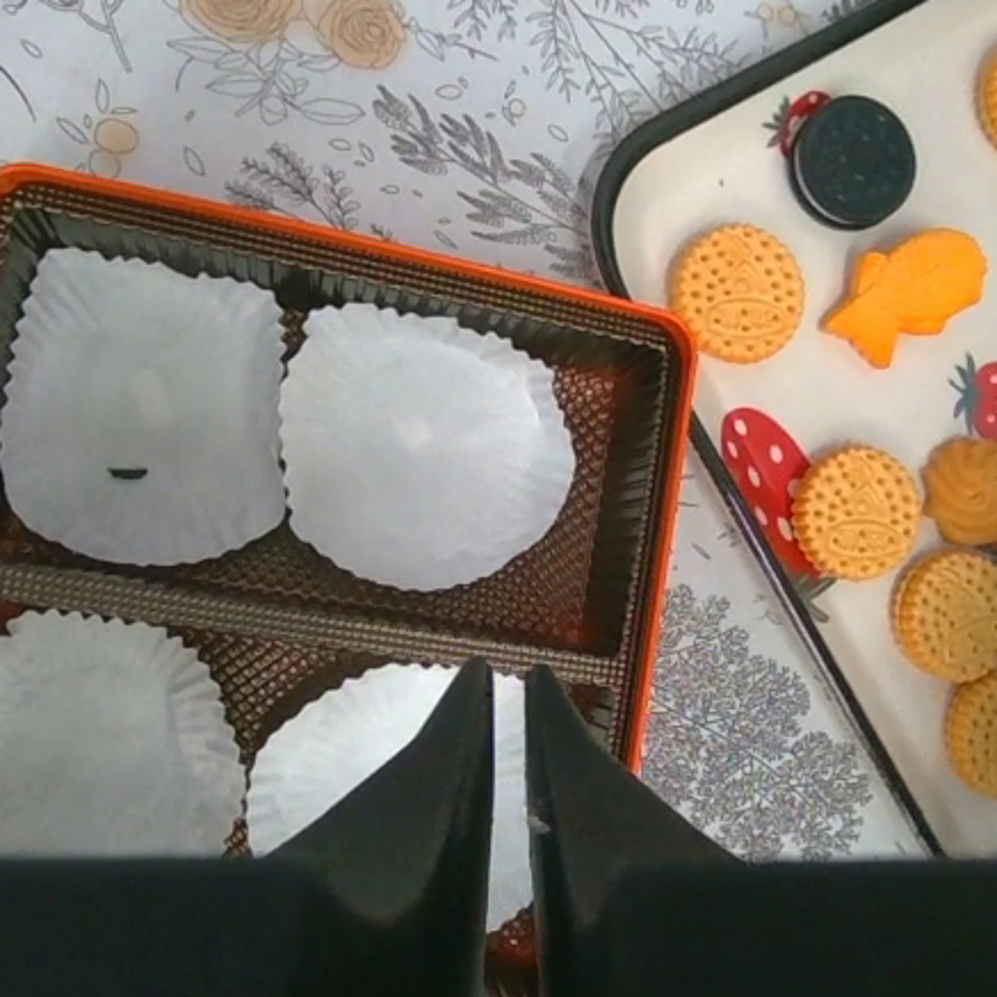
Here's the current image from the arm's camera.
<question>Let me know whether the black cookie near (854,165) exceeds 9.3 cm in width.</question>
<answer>No.</answer>
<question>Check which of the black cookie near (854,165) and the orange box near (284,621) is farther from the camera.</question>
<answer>That's the black cookie.</answer>
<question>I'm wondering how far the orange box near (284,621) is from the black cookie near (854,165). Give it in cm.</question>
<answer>I get 25.7 cm.</answer>
